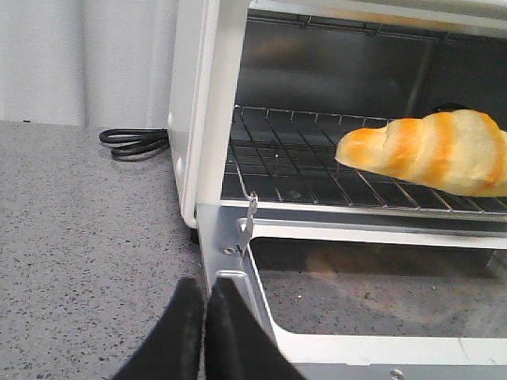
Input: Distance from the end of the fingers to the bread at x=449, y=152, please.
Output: 255 mm
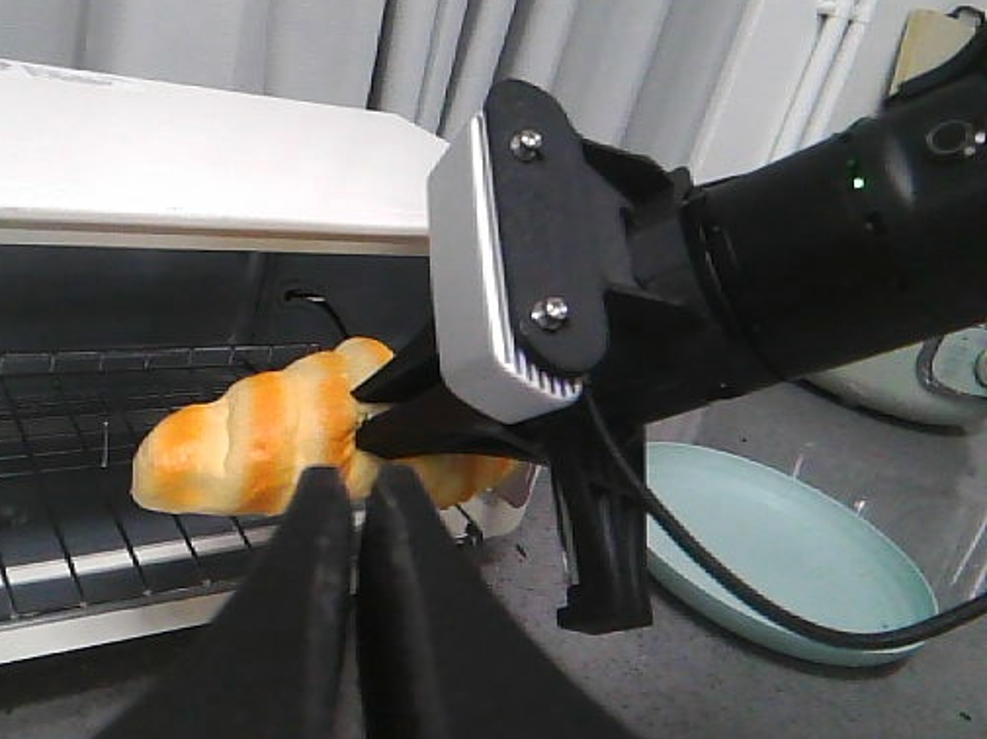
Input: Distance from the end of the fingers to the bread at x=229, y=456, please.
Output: 225 mm
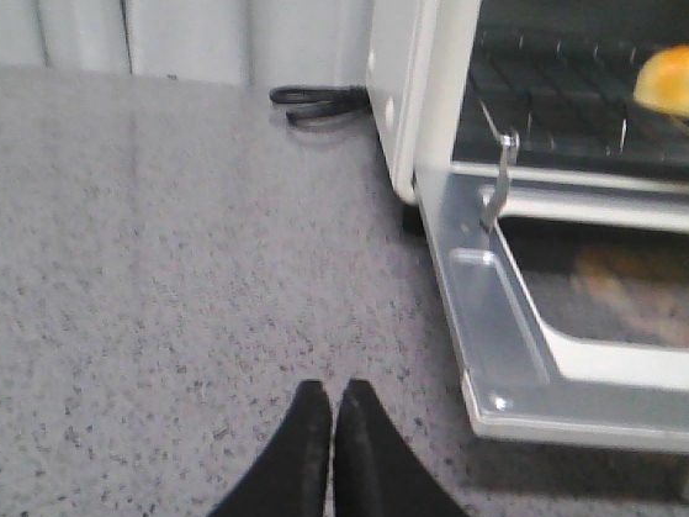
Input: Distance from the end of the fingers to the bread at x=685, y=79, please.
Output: 249 mm
